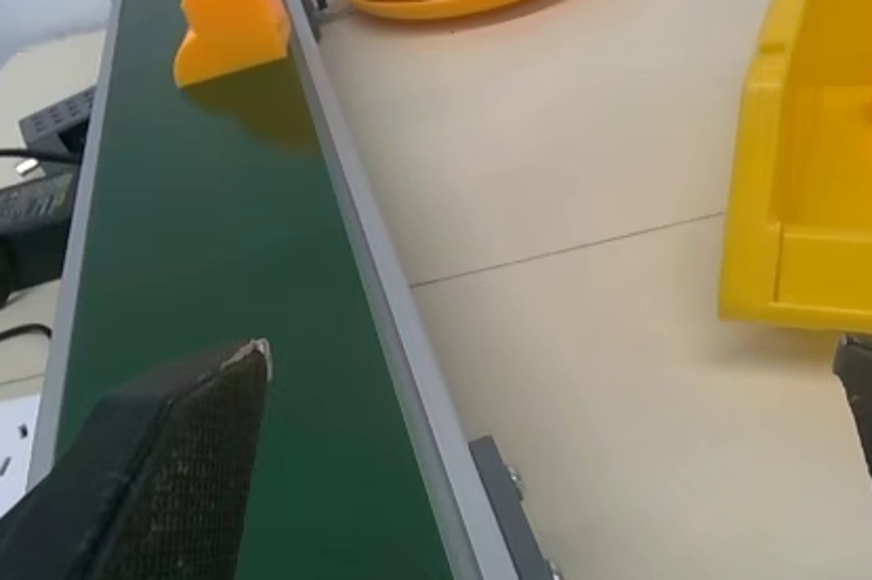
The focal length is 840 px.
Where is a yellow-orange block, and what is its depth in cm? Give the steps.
Location: (238, 17)
Edge pixels: (181, 0), (280, 0)
Apparent size = 280 − 181 = 99 px
Actual size ≈ 4.2 cm
Depth = focal length × actual size / apparent size = 840 × 4.2 / 99 = 35.6 cm
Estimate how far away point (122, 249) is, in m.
0.281
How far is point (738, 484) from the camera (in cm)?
23.2
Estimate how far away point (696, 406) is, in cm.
25.6
